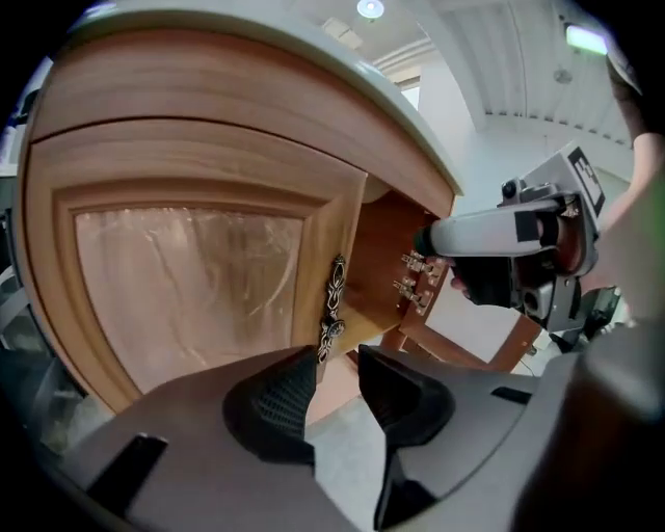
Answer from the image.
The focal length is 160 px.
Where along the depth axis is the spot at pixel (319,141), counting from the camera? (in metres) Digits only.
0.098

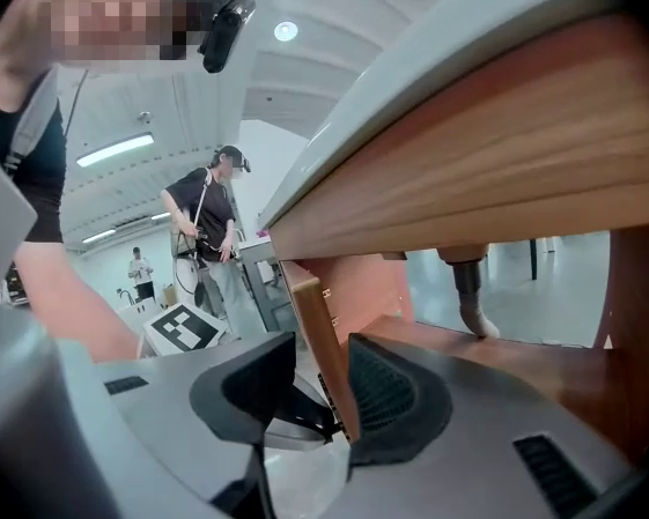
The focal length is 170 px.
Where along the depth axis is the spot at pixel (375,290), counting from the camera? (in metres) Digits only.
0.513

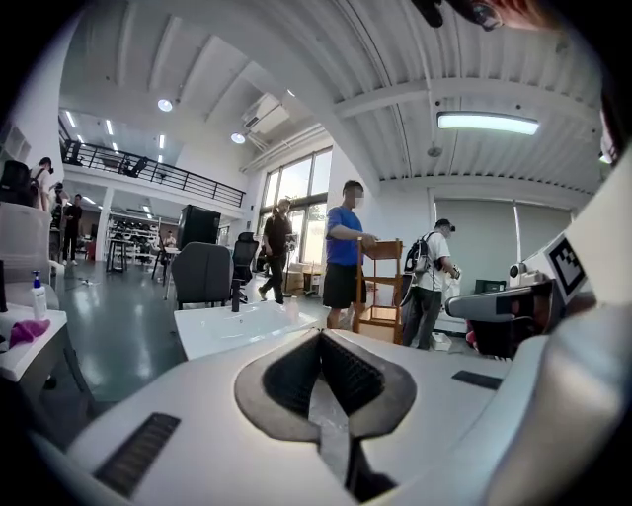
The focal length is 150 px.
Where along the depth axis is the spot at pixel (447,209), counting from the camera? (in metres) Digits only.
2.303

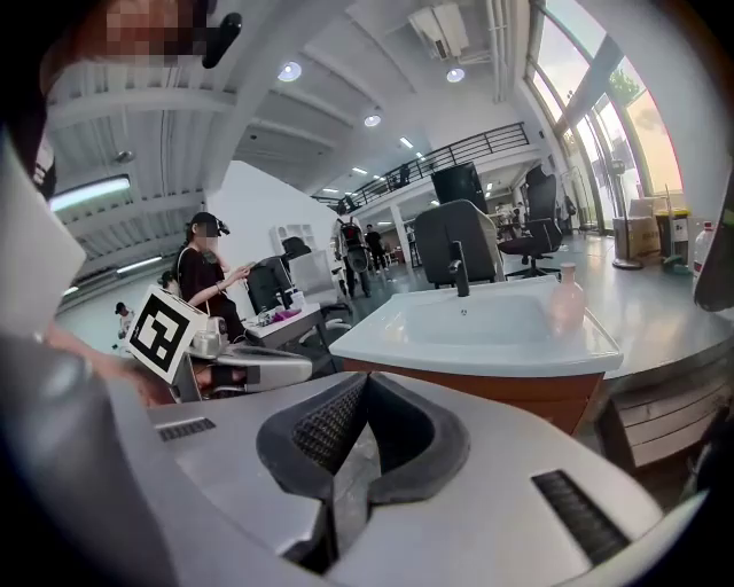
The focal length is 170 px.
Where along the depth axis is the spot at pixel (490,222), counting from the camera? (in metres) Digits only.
0.733

